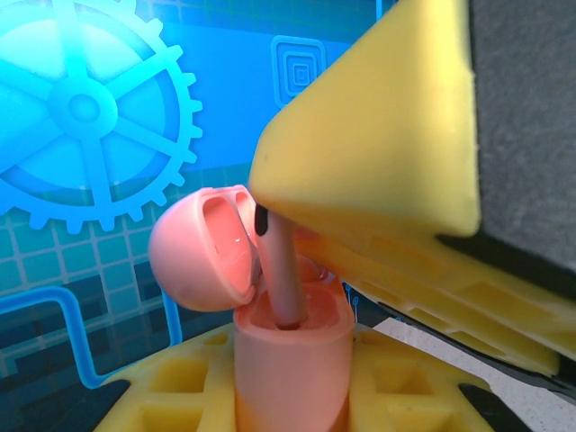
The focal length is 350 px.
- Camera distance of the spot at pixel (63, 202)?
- Maybe 400 mm.
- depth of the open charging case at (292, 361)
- Around 54 mm.
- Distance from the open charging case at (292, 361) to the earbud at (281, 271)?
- Close to 15 mm.
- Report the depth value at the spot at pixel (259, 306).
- Depth: 64 mm.
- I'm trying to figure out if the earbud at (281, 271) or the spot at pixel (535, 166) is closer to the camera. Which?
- The spot at pixel (535, 166) is closer to the camera.
